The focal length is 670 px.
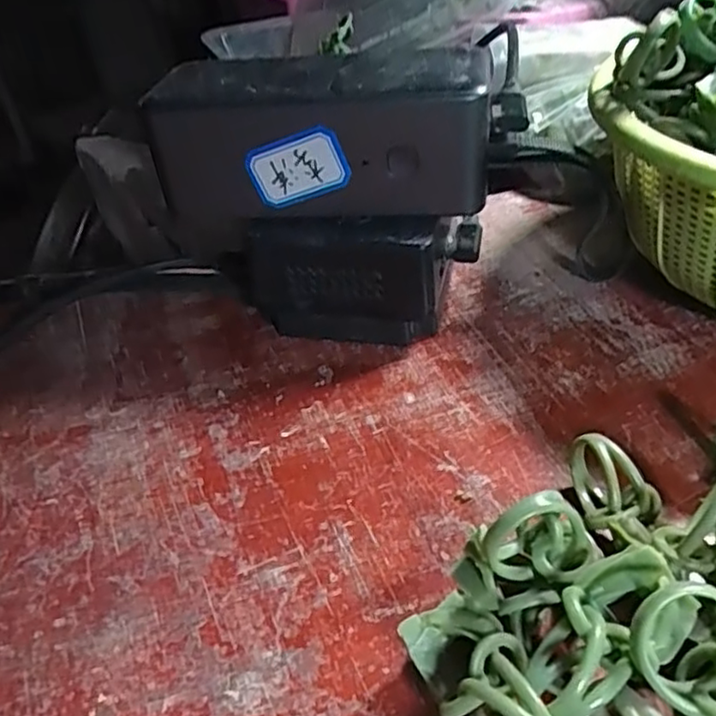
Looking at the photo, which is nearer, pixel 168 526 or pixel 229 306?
pixel 168 526

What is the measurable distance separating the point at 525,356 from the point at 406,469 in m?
0.075

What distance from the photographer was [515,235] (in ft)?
1.119

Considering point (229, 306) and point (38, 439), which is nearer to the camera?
point (38, 439)

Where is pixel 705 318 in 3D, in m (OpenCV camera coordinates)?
(0.144, -0.016, 0.275)

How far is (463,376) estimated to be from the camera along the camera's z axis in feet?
0.860

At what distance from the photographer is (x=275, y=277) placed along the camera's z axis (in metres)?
0.282

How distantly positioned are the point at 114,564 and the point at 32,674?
0.036 m

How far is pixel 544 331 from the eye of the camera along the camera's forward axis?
11.01 inches

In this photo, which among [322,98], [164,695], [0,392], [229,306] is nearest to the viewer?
[164,695]

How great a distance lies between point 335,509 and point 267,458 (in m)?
0.035

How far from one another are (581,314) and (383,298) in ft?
0.289

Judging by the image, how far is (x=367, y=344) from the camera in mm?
282

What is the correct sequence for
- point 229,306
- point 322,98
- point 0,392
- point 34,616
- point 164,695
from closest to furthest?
point 164,695, point 34,616, point 322,98, point 0,392, point 229,306

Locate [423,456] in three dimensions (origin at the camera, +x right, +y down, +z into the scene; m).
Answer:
(0.023, 0.034, 0.232)

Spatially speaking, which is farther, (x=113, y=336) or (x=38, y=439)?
(x=113, y=336)

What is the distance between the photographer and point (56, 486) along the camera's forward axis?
0.235 metres

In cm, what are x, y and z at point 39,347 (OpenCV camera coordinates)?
(-14.5, -0.5, 30.3)

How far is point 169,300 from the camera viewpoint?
0.323 metres

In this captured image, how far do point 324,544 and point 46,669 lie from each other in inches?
3.31

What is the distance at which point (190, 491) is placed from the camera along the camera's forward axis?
22.9 centimetres

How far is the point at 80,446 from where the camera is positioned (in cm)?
25.1
